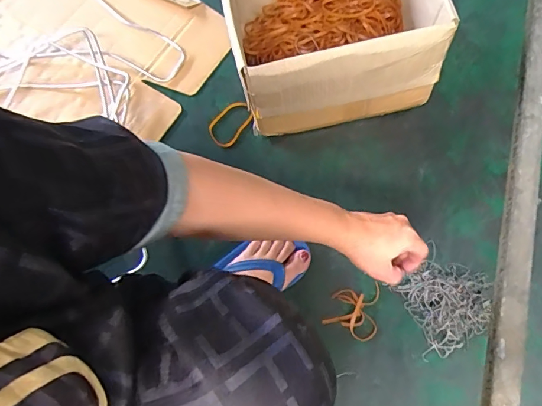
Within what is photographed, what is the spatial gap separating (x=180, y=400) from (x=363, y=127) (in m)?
0.594

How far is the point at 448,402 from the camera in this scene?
22.69 inches

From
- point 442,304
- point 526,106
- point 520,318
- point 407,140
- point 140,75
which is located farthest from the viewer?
point 140,75

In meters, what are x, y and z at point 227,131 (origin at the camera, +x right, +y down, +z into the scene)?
(-0.078, -0.129, 0.755)

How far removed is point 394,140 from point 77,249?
1.941 ft

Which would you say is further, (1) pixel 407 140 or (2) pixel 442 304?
(1) pixel 407 140

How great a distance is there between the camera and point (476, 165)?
69.4 cm

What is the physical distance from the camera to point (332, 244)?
45.4 cm

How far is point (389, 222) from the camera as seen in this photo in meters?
0.470

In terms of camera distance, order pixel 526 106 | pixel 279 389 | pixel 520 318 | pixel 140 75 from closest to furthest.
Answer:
pixel 279 389 → pixel 520 318 → pixel 526 106 → pixel 140 75

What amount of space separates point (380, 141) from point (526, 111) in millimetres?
235

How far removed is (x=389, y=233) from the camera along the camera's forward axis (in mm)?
462

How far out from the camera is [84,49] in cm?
82.2

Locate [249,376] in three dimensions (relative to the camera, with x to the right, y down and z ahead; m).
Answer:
(-0.012, 0.097, 0.236)

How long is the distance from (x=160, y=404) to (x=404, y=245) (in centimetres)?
30.7

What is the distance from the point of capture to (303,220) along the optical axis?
44.0cm

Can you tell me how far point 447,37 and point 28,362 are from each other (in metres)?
0.607

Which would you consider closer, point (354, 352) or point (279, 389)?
point (279, 389)

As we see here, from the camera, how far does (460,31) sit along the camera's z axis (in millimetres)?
784

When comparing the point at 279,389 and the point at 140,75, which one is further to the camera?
the point at 140,75

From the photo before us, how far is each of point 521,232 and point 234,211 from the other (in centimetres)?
35.0

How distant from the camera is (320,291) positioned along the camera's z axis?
649mm

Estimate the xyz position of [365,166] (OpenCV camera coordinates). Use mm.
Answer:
(164, -64, 710)
